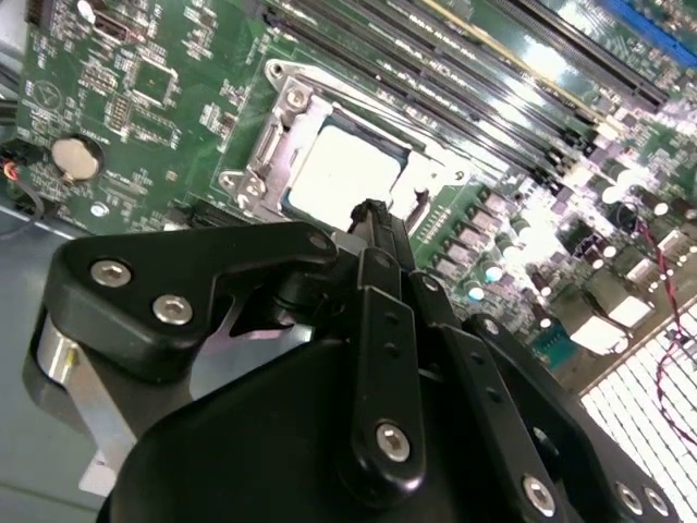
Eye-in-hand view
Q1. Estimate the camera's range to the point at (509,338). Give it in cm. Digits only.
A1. 12.1

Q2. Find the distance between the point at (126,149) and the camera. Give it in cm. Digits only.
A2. 20.2

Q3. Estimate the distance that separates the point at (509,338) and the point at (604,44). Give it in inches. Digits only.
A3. 5.3

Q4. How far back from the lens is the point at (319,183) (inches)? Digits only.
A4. 7.8

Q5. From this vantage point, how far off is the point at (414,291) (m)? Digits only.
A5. 0.122

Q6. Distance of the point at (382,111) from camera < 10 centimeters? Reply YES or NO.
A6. NO

